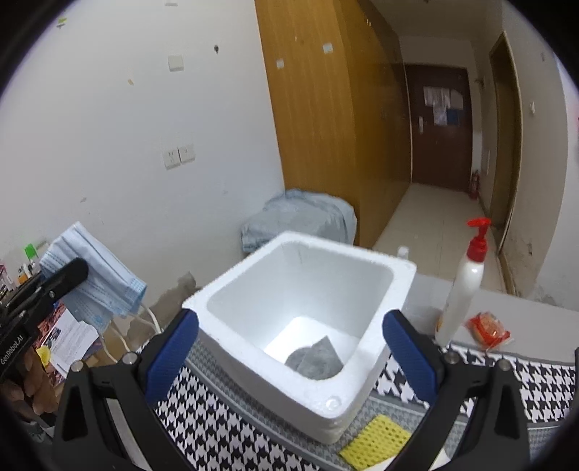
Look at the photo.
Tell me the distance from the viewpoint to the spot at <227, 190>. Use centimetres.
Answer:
Depth: 123.5cm.
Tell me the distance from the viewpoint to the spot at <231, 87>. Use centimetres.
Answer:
Depth: 103.6cm.
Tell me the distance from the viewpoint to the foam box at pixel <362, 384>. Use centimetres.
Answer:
Depth: 11.4cm.
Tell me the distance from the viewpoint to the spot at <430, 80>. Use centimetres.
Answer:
Depth: 210.1cm.
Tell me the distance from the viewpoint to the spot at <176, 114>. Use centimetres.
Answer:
Depth: 85.0cm.
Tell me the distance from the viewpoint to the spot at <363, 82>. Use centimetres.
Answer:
Depth: 110.4cm.
